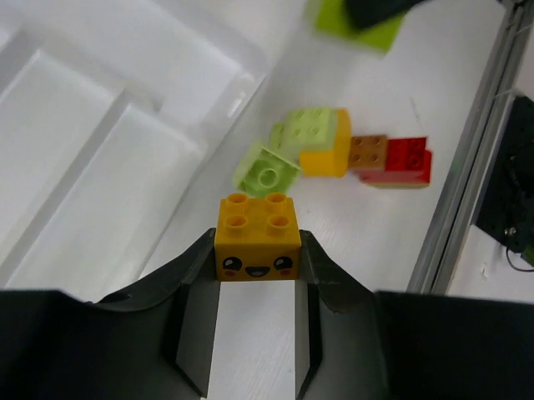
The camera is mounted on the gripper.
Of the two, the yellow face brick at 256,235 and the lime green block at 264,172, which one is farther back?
lime green block

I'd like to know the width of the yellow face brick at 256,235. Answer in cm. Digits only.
3.1

